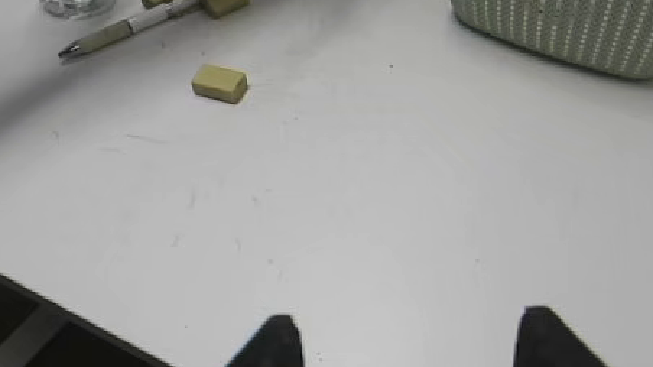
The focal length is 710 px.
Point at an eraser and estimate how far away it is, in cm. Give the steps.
Position in the image: (215, 81)
Endpoints: (193, 76), (246, 90)
Size in pixels = √((246 − 193)² + (90 − 76)²) = 55 px
Physical size ≈ 3.8 cm
Depth = focal length × physical size / size in pixels = 710 × 3.8 / 55 = 49.1 cm
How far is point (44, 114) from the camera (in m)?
0.489
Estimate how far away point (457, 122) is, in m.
0.486
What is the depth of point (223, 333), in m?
0.385
